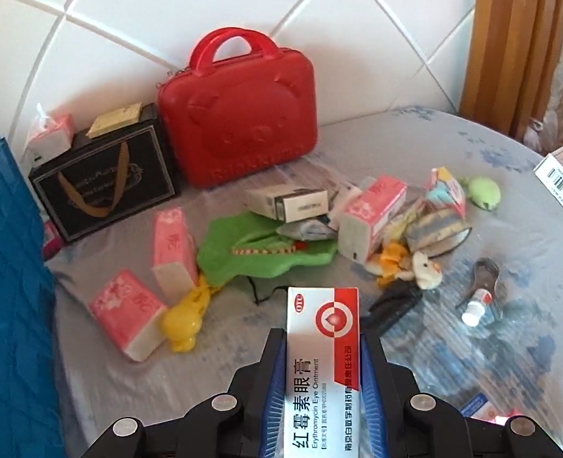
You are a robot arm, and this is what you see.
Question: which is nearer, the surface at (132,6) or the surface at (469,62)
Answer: The surface at (132,6)

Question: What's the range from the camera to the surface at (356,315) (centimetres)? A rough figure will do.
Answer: About 11 centimeters

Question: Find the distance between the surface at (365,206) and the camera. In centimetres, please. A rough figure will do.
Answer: About 45 centimeters

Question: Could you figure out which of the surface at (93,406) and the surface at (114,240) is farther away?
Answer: The surface at (114,240)

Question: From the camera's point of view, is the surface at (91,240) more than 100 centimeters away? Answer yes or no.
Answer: No

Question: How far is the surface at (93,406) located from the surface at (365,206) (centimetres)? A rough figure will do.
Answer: About 48 centimeters

